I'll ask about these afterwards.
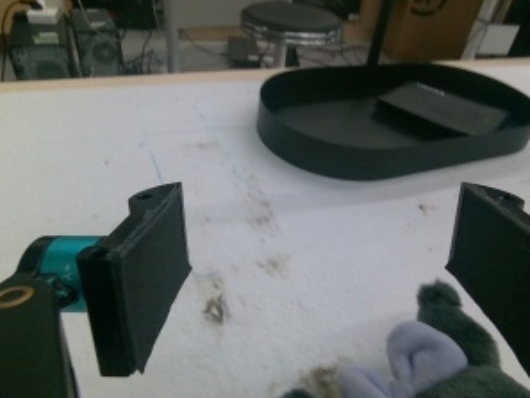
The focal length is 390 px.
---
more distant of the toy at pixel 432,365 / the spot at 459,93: the spot at 459,93
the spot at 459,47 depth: 2.318 m
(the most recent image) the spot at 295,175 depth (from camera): 0.297 m
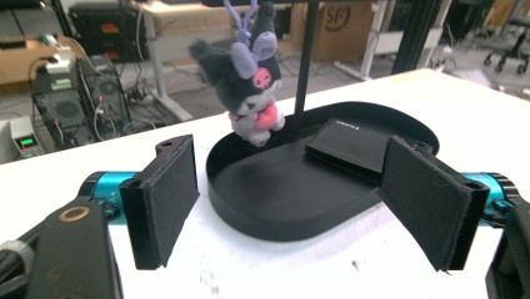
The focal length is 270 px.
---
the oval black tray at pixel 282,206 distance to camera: 0.275 m
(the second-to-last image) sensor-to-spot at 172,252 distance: 0.095 m
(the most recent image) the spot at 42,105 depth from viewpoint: 1.130 m
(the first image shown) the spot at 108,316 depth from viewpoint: 0.073 m
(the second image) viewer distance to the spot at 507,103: 0.506 m
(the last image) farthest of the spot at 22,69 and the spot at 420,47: the spot at 22,69
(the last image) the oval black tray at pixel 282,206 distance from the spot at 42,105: 1.305 m
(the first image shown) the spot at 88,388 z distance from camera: 0.164 m
